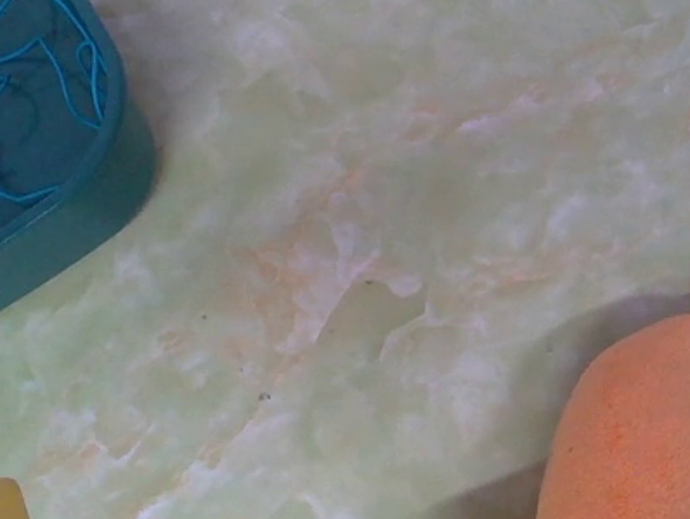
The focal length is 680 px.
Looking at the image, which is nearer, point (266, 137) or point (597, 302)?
point (597, 302)

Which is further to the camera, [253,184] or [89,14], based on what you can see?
[253,184]

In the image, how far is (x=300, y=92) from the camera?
306mm

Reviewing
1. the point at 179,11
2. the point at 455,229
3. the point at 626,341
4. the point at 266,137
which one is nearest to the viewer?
the point at 626,341

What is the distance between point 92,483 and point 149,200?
120 millimetres

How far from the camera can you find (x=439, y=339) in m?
0.268

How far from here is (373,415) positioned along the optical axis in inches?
10.35

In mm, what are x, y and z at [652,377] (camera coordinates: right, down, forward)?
(98, 38, 215)

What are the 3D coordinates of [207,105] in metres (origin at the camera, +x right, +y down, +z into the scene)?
(-0.064, -0.071, 0.310)

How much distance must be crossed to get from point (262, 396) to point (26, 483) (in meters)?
0.102

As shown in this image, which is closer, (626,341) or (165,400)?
(626,341)

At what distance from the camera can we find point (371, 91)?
0.301m

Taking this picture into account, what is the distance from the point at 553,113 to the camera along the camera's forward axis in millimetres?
287

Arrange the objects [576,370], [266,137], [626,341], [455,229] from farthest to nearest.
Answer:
[266,137] > [455,229] > [576,370] > [626,341]

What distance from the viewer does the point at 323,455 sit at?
0.261 m

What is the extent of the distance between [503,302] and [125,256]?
0.530ft

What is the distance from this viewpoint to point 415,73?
30.1 centimetres

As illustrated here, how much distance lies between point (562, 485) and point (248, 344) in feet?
0.430

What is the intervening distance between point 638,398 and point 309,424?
121 millimetres

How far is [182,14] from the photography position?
1.068 ft

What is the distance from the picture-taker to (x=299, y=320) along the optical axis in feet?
0.909

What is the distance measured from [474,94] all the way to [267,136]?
93 mm

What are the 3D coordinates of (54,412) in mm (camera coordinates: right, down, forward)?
(-120, 63, 279)
